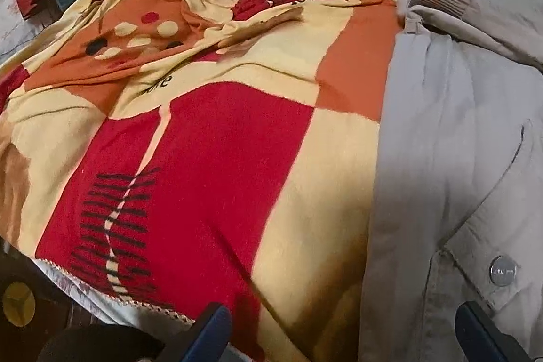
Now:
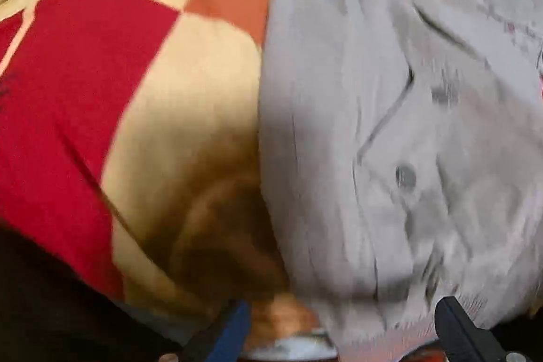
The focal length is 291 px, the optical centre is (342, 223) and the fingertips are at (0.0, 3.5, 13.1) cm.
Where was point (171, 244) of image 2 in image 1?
[319, 331]
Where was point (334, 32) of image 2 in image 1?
[445, 113]
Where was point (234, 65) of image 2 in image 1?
[371, 156]
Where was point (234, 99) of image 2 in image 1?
[371, 190]
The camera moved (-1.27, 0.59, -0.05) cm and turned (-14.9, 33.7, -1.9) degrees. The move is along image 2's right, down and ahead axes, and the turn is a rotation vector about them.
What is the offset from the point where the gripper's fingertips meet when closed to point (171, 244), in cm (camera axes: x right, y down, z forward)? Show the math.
Same point in image 1: (319, 331)
Lens distortion: too large to triangulate
Estimated depth ~ 11.4 cm
Right of the camera ~ -7.6 cm
Down from the camera ~ 0.9 cm
Offset = (right, down, depth) - fingertips = (-7.6, 0.9, 11.4) - (0.0, 3.5, 13.1) = (-7.6, -2.6, -1.7) cm
Would the fingertips close on that exact spot? no
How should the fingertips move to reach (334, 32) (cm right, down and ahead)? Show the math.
Same point in image 1: (445, 113)
Lens distortion: too large to triangulate
Estimated depth ~ 15.1 cm
Right of the camera ~ -0.5 cm
Down from the camera ~ -11.7 cm
Offset = (right, down, depth) - fingertips = (-0.5, -11.7, 15.1) - (0.0, 3.5, 13.1) = (-0.5, -15.2, 2.0) cm
Would the fingertips close on that exact spot? no
